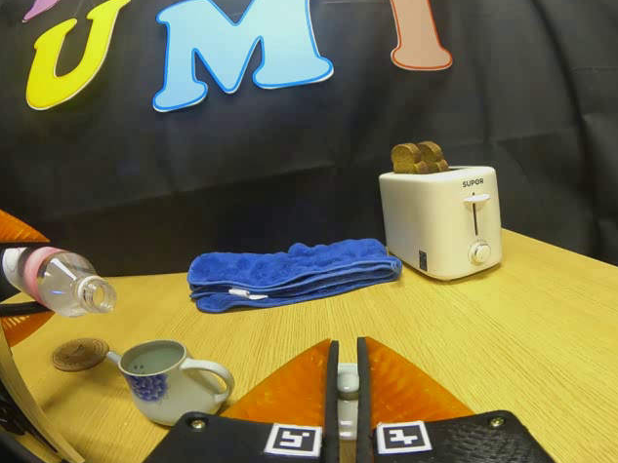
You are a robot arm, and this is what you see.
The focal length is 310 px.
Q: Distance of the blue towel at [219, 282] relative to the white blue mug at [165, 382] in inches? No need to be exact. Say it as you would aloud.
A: Twelve inches.
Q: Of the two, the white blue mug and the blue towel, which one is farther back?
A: The blue towel.
